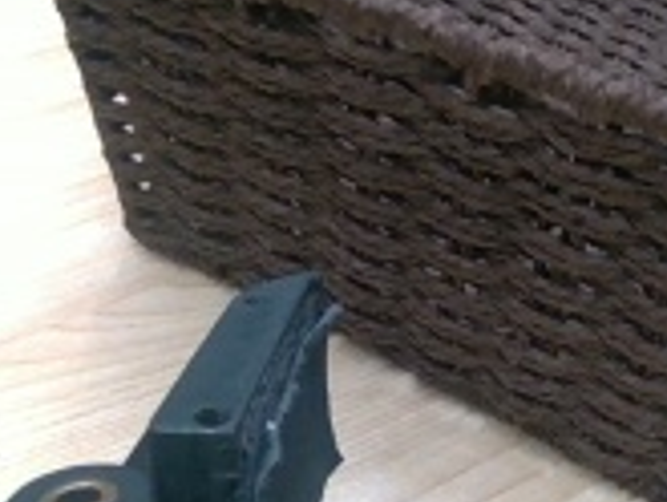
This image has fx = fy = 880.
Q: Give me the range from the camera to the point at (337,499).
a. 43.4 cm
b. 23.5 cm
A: b.
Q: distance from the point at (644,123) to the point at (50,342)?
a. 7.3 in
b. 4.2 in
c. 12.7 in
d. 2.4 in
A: a.
